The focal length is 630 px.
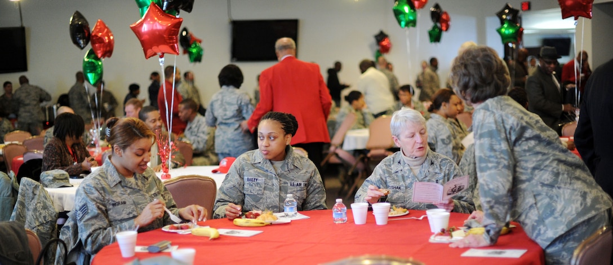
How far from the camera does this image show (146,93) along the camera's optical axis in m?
13.8

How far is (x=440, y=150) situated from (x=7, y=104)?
1018cm

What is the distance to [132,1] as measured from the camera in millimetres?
13406

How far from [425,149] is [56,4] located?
11795 millimetres

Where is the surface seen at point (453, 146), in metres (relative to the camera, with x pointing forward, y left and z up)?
(5.45, -1.27, -0.12)

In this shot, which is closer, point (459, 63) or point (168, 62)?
point (459, 63)

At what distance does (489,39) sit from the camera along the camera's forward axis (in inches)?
525

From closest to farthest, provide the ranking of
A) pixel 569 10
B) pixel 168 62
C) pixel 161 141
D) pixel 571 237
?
pixel 571 237 < pixel 161 141 < pixel 569 10 < pixel 168 62

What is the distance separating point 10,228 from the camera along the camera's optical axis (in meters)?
2.45

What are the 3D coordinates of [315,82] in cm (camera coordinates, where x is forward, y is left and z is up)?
(606, -9, 48)

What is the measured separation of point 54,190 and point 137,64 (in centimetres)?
1010

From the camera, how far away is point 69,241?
2879mm

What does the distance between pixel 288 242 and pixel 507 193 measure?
33.5 inches

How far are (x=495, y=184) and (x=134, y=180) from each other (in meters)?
1.66

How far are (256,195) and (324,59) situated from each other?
1120cm

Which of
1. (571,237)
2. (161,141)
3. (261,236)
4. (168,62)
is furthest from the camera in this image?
(168,62)

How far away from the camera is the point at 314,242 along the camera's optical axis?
97.0 inches

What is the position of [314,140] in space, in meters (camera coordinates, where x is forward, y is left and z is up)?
(5.95, -0.07, -0.08)

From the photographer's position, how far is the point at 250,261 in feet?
7.17

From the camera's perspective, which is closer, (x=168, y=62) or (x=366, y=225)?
(x=366, y=225)

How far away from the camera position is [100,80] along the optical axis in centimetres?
708

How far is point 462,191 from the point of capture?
10.3ft

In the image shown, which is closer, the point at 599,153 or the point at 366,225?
the point at 366,225
